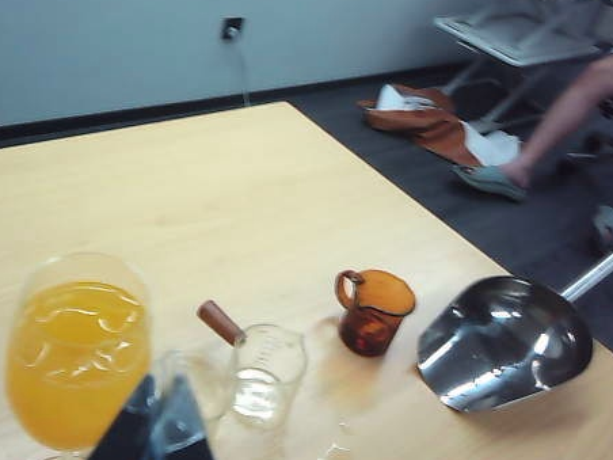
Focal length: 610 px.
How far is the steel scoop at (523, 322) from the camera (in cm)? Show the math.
True size ≈ 12.0 cm
Opposite edges: (514, 277), (537, 392)
Size in pixels = √((537 − 514)² + (392 − 277)²) = 117 px
Depth = focal length × true size ÷ size in pixels = 610 × 12.0 ÷ 117 = 62.6 cm
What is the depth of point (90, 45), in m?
2.125
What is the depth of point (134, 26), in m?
2.186
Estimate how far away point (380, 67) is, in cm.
312.1
